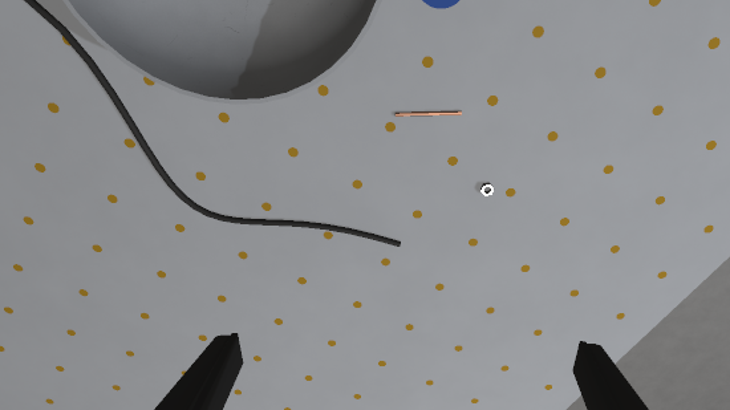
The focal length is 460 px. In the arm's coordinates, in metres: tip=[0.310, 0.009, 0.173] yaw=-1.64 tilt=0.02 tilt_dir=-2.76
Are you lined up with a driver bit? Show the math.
Driver bit: at (428, 113)
Going straight down, the gripper lands at: (413, 78)
Error right in the image: about 0.012 m
Error up in the image: about -0.025 m
Image right, in the arm's axes = (cos(yaw), sin(yaw)) = (cos(-1.64), sin(-1.64)) = (-0.069, -0.998)
Image up, in the arm's axes = (-sin(yaw), cos(yaw)) = (0.998, -0.069)
Move = error right * image right + error up * image up = 0.012 * (-0.069, -0.998) + (-0.025) * (0.998, -0.069) = (-0.026, -0.010) m
Target = tip + move = (0.310, 0.009) + (-0.026, -0.010) = (0.284, -0.001) m
Length of the move = sqrt((-0.026)^2 + (-0.010)^2) = 0.028 m
Lined up (within 0.02 m)? 0.028 >= 0.02, so no
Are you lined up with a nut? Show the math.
Nut: at (489, 191)
Going straight down, the gripper lands at: (413, 78)
Error right in the image: about 0.065 m
Error up in the image: about -0.092 m
Image right, in the arm's axes = (cos(yaw), sin(yaw)) = (cos(-1.64), sin(-1.64)) = (-0.069, -0.998)
Image up, in the arm's axes = (-sin(yaw), cos(yaw)) = (0.998, -0.069)
Move = error right * image right + error up * image up = 0.065 * (-0.069, -0.998) + (-0.092) * (0.998, -0.069) = (-0.096, -0.059) m
Target = tip + move = (0.310, 0.009) + (-0.096, -0.059) = (0.214, -0.050) m
Length of the move = sqrt((-0.096)^2 + (-0.059)^2) = 0.113 m
Lined up (within 0.02 m)? 0.113 >= 0.02, so no
